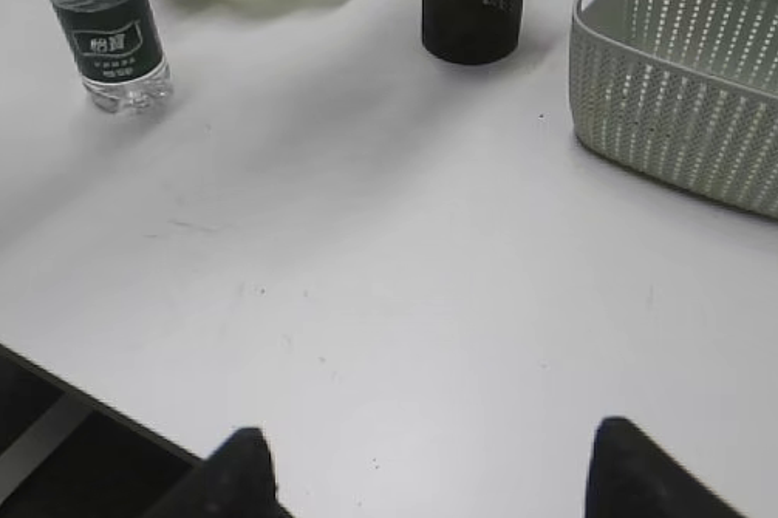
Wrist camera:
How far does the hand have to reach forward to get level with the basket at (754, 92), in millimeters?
About 321 millimeters.
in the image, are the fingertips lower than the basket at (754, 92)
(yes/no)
Yes.
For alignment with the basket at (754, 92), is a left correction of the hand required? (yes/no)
No.
